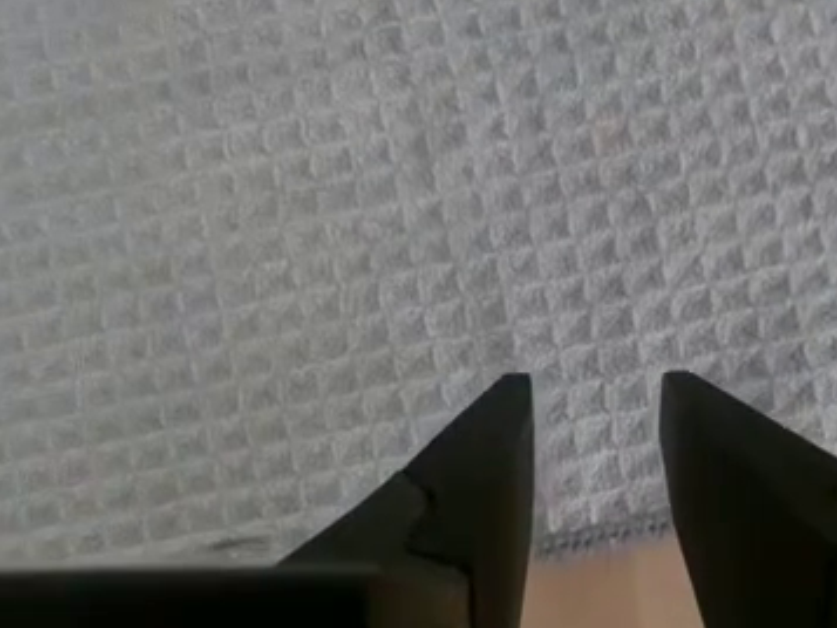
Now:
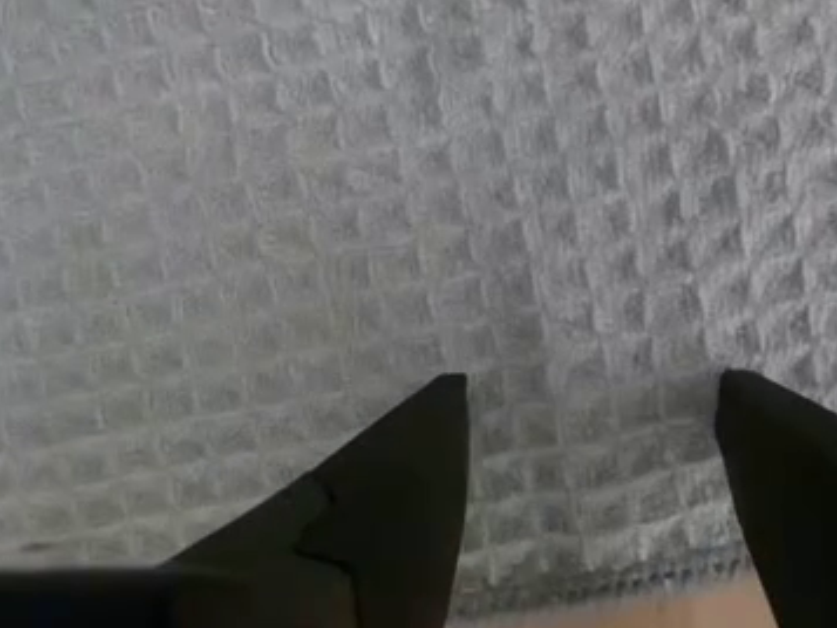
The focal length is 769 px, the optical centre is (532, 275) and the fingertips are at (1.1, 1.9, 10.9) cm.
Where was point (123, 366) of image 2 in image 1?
[183, 375]
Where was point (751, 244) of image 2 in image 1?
[670, 277]
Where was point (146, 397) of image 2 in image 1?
[201, 399]
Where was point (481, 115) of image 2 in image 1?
[465, 181]
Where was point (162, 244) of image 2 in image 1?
[217, 280]
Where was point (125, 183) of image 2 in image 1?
[190, 232]
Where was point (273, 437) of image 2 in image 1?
[301, 429]
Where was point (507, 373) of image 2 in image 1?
[486, 376]
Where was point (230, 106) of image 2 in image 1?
[274, 174]
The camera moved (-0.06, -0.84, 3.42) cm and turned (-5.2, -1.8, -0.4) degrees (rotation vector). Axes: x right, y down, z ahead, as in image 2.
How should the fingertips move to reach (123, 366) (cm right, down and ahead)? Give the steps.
Same point in image 1: (183, 375)
Lens distortion: small
With the camera's turn undone = (183, 375) rotated by (5.2, 1.8, 0.4) degrees = (214, 301)
Shift in x = 214 - 123 = 91 px
Pixels from centre = 214 - 532 = -318 px
Depth = (focal length * move right - pixels from centre * move ahead) / shift = (769 * (-0.06) - (-318) * 3.42) / 91 = (-46.14 - (-1087.56)) / 91 = 1041.42 / 91 = 11.4 cm
Right of the camera = (x - centre x) * depth / focal length = (123 - 532) * 11.4 / 769 = -6.1 cm
Down from the camera = (y - centre y) * depth / focal length = (366 - 275) * 11.4 / 769 = 1.3 cm
From the fingertips = (right, down, depth) - fingertips = (-6.1, 1.3, 11.4) - (1.1, 1.9, 10.9) = (-7.2, -0.6, 0.5) cm
Between the fingers? no
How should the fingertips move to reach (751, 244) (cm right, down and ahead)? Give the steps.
Same point in image 1: (670, 277)
Lens distortion: small
With the camera's turn undone = (670, 277) rotated by (5.2, 1.8, 0.4) degrees = (696, 208)
Shift in x = 696 - 751 = -55 px
Pixels from centre = 696 - 532 = 164 px
Depth = (focal length * move right - pixels from centre * move ahead) / shift = (769 * (-0.06) - 164 * 3.42) / (-55) = (-46.14 - 560.88) / (-55) = -607.02 / (-55) = 11.0 cm
Right of the camera = (x - centre x) * depth / focal length = (751 - 532) * 11.0 / 769 = 3.1 cm
Down from the camera = (y - centre y) * depth / focal length = (244 - 275) * 11.0 / 769 = -0.4 cm
From the fingertips = (right, down, depth) - fingertips = (3.1, -0.4, 11.0) - (1.1, 1.9, 10.9) = (2.0, -2.3, 0.1) cm
Between the fingers? no
